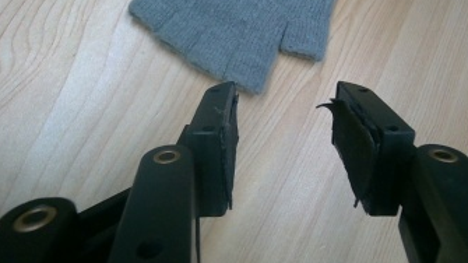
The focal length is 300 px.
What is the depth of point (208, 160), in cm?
8.2
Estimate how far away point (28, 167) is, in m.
0.153
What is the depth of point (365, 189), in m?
0.085
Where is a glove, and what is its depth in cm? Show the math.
Location: (238, 4)
Edge pixels: (137, 19), (328, 19)
Apparent size = 328 - 137 = 191 px
True size ≈ 12.1 cm
Depth = focal length * true size / apparent size = 300 * 12.1 / 191 = 19.0 cm
